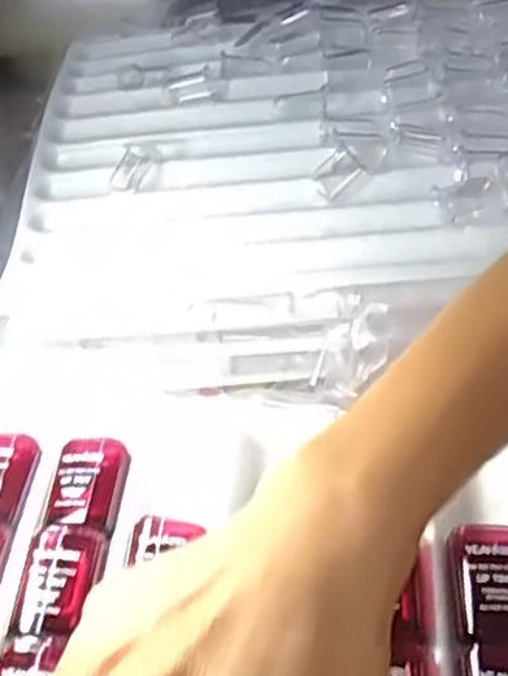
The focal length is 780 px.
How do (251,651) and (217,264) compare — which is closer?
(251,651)

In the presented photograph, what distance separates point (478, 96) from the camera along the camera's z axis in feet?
1.610

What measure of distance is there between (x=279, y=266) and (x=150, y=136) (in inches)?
5.65

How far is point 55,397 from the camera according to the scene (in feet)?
1.491

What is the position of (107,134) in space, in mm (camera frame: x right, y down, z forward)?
(-99, -138, 520)

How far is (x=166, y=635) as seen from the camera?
0.209 meters

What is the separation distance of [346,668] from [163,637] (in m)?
0.047

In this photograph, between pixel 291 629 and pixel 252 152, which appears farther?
pixel 252 152

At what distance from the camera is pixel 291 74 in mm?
531

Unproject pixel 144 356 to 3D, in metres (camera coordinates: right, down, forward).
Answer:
(-0.064, 0.009, 0.465)

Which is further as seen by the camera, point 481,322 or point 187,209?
point 187,209

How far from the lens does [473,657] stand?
0.941 ft

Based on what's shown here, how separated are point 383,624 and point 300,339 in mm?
265

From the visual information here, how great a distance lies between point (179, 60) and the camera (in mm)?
556

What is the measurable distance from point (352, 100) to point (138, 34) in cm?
19.8

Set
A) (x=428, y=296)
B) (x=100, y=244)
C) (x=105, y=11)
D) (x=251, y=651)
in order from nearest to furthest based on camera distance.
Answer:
(x=251, y=651) < (x=428, y=296) < (x=100, y=244) < (x=105, y=11)

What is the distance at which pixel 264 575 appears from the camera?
8.21 inches

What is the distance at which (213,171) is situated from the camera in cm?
49.3

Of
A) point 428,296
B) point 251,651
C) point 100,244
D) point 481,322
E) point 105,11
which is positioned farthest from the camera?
point 105,11

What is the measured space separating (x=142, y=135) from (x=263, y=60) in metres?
0.105

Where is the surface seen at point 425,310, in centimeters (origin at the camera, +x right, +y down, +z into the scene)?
(9.3, -1.6, 42.3)

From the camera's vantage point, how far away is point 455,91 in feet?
1.620

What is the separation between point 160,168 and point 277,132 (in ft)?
0.262
